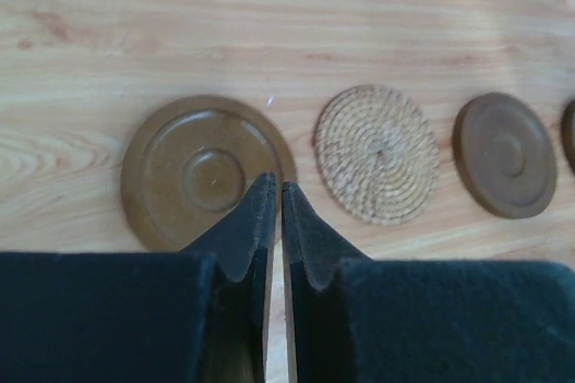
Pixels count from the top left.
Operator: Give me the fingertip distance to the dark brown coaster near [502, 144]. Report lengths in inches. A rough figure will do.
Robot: 11 inches.
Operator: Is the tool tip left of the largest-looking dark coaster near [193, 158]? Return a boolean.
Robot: False
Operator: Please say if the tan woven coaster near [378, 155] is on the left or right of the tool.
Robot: Right.
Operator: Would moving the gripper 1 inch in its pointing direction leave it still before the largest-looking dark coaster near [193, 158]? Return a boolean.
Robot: True
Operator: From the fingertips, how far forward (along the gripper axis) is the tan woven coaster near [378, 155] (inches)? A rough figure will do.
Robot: 4 inches.
